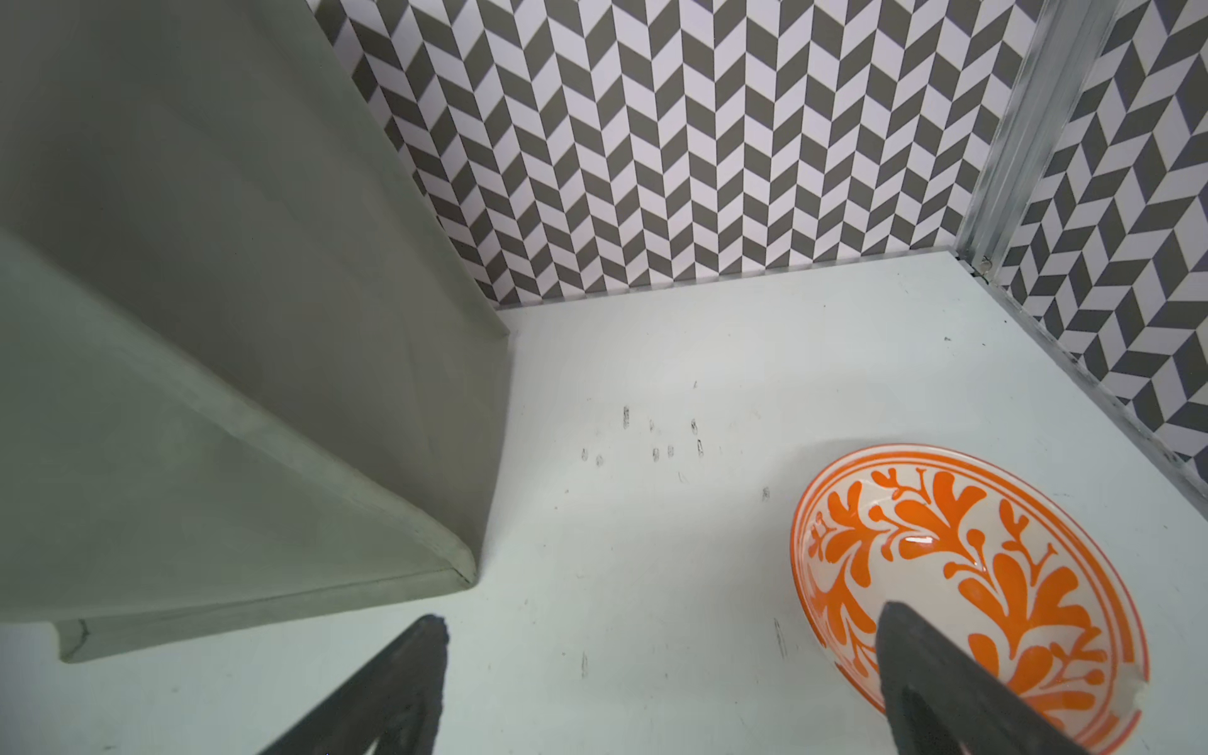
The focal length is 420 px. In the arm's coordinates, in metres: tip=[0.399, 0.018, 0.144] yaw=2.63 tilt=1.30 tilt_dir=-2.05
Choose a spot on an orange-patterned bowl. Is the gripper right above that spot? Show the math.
Orange-patterned bowl: at (980, 562)
Going straight down, the gripper lands: below the picture
Gap right in the picture ≈ 0.152 m
Gap up in the picture ≈ 0.065 m
Picture right, in the arm's axes = (cos(yaw), sin(yaw)) = (cos(2.63), sin(2.63)) = (-0.872, 0.490)
Picture up, in the arm's axes = (-sin(yaw), cos(yaw)) = (-0.490, -0.872)
Move = gap right × picture right + gap up × picture up = 0.152 × (-0.872, 0.490) + 0.065 × (-0.490, -0.872) = (-0.164, 0.018) m
New position = tip + move = (0.399, 0.018) + (-0.164, 0.018) = (0.235, 0.036) m
Length of the move = √((-0.164)² + 0.018²) = 0.165 m
Lined up (within 0.02 m)? 0.165 ≥ 0.02, so no
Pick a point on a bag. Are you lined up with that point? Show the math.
Bag: at (195, 392)
Going straight down, the gripper lands: below the picture
Gap right in the picture ≈ -0.141 m
Gap up in the picture ≈ 0.064 m
Picture right, in the arm's axes = (cos(yaw), sin(yaw)) = (cos(2.63), sin(2.63)) = (-0.872, 0.490)
Picture up, in the arm's axes = (-sin(yaw), cos(yaw)) = (-0.490, -0.872)
Move = gap right × picture right + gap up × picture up = -0.141 × (-0.872, 0.490) + 0.064 × (-0.490, -0.872) = (0.092, -0.125) m
New position = tip + move = (0.399, 0.018) + (0.092, -0.125) = (0.491, -0.107) m
Length of the move = √(0.092² + (-0.125)²) = 0.155 m
Lined up (within 0.02 m)? 0.155 ≥ 0.02, so no
